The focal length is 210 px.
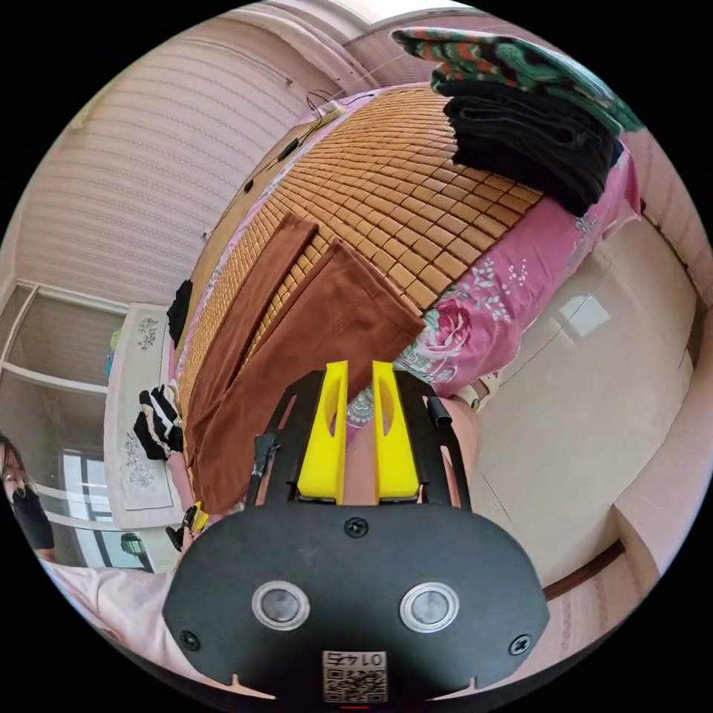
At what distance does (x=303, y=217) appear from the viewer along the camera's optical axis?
0.45 meters

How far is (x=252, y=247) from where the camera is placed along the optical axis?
24.13 inches

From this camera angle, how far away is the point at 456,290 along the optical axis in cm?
22.3

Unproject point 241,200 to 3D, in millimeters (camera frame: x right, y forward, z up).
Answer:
(-772, 995, 1088)

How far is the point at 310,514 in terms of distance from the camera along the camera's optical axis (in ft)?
0.15

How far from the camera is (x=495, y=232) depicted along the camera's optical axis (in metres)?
0.19

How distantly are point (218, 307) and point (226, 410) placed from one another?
49.6cm

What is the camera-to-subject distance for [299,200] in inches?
19.06

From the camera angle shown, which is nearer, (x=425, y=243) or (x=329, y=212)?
(x=425, y=243)

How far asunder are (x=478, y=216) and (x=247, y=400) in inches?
21.00

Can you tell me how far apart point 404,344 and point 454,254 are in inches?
5.17

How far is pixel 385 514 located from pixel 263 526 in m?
0.03

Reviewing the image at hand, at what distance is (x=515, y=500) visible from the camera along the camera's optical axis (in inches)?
20.10

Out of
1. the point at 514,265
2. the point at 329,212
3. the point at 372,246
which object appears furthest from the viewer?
the point at 329,212

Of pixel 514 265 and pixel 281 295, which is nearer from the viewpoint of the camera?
pixel 514 265

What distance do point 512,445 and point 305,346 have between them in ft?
2.33

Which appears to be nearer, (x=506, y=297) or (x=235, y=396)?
(x=506, y=297)

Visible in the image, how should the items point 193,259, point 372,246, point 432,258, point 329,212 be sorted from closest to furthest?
point 432,258 < point 372,246 < point 329,212 < point 193,259

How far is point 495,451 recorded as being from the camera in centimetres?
58.9

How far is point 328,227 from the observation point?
375 mm

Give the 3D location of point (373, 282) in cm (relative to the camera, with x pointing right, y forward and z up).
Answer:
(2.0, 27.7, 11.4)

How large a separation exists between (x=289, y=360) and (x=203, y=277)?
131.2 cm

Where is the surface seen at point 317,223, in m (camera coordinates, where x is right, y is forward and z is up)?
(-0.086, 0.377, 0.296)
